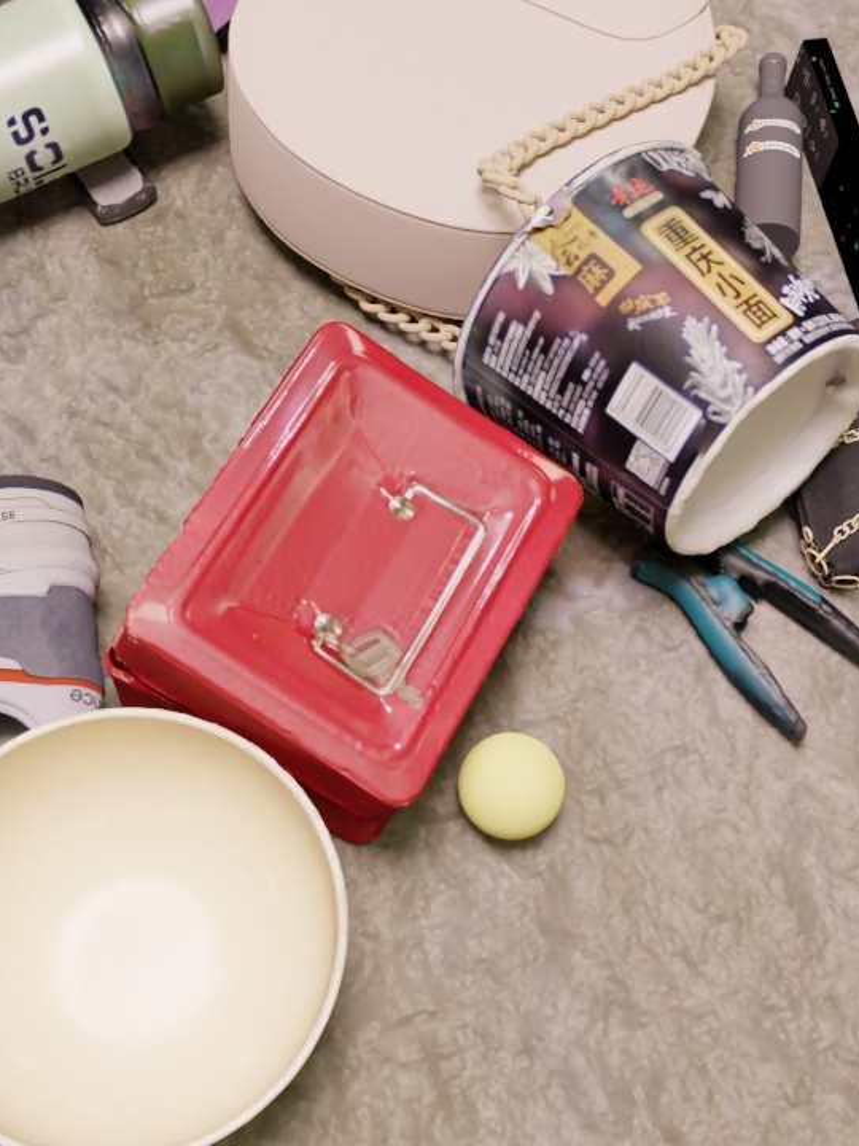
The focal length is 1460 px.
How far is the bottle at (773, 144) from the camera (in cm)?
69.0
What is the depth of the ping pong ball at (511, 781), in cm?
55.1
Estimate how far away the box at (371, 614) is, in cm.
56.4
